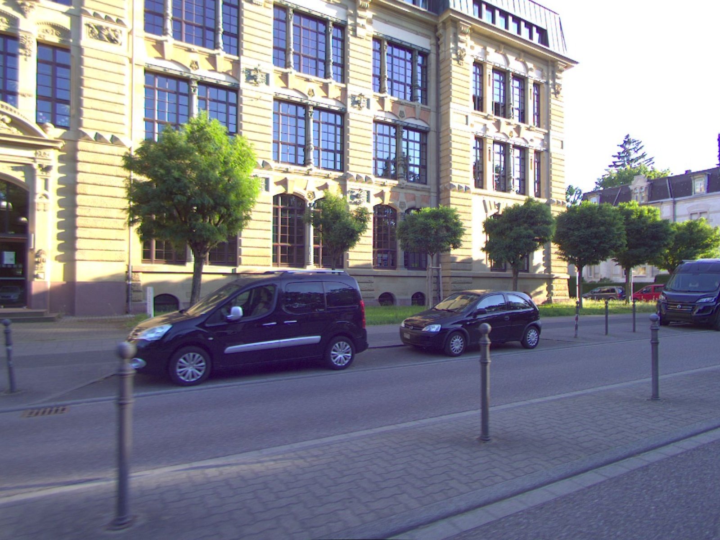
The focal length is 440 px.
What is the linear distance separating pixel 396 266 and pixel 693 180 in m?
39.7

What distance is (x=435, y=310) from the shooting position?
33.9ft

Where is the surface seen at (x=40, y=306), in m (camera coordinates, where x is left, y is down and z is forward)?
(10.90, 1.19, 15.22)

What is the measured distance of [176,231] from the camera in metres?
13.2

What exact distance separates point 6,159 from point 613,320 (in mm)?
23011

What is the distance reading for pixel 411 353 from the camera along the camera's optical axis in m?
9.76

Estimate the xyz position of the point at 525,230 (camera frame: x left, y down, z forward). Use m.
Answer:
(-7.74, -1.76, 20.68)

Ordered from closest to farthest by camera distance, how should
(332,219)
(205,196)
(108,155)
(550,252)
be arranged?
(205,196)
(332,219)
(108,155)
(550,252)

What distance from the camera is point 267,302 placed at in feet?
25.8

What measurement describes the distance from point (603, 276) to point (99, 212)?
52.6 meters

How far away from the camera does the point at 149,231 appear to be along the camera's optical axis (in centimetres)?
1334

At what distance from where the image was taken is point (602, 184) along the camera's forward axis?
67142 millimetres

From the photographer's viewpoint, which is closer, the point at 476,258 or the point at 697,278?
the point at 697,278

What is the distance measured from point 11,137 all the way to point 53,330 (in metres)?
8.23

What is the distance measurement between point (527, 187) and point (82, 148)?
25.0 m

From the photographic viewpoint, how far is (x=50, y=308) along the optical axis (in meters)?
16.4

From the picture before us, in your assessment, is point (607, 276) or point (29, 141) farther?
point (607, 276)

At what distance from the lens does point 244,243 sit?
20.6 meters

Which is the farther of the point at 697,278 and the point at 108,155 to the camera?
the point at 697,278

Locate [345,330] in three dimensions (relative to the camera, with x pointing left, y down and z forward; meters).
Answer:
(0.28, 1.16, 8.79)

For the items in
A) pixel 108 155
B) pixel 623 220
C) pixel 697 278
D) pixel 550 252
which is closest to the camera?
pixel 108 155

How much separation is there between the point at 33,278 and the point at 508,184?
25.3 metres

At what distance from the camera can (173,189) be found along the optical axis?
12690 millimetres
